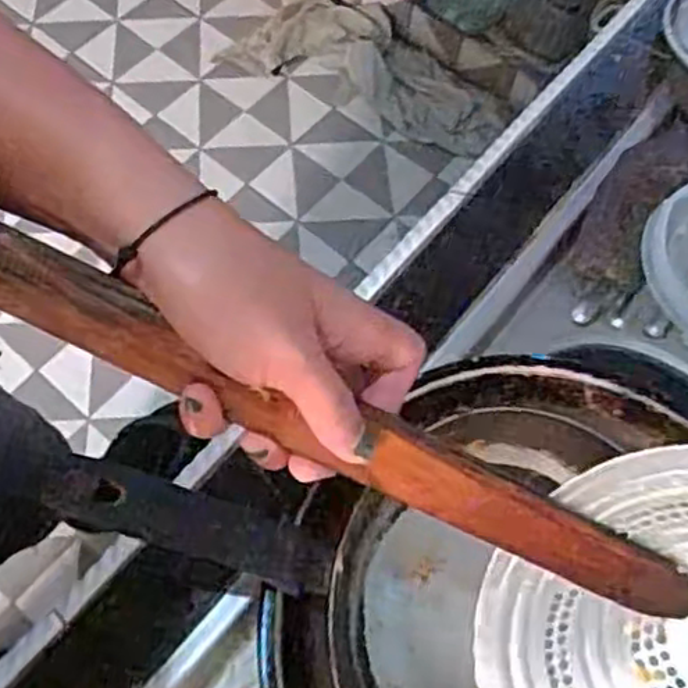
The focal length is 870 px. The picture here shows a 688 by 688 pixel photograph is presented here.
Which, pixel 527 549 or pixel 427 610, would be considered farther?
pixel 427 610

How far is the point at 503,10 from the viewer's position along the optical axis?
170.3cm

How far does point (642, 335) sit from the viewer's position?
632mm

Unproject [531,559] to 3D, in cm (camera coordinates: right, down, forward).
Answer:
(8.0, 9.1, 39.7)

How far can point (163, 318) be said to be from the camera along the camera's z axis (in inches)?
12.83

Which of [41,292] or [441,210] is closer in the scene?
[41,292]

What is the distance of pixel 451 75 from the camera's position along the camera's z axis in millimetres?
1781

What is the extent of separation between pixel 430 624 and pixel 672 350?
0.848 ft

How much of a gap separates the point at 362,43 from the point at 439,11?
0.588 ft

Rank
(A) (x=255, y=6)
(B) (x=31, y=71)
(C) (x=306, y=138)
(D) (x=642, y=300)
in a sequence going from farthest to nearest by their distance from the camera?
(A) (x=255, y=6) > (C) (x=306, y=138) > (D) (x=642, y=300) > (B) (x=31, y=71)

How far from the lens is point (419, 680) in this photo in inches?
20.41

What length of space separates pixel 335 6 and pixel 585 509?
170.5 cm

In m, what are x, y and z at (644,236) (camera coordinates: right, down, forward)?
(0.213, -0.078, 0.633)

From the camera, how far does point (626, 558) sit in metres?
0.399

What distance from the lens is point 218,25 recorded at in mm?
1909

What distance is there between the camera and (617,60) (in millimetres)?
737

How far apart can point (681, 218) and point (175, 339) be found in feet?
1.426

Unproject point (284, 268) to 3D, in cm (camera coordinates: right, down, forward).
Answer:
(-2.2, -2.8, 31.5)

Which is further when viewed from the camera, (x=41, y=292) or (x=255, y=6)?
(x=255, y=6)

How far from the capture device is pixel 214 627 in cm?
52.1

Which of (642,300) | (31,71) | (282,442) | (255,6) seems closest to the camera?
(31,71)

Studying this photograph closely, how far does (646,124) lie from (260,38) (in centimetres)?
130.4

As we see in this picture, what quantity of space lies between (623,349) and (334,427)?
0.361 meters
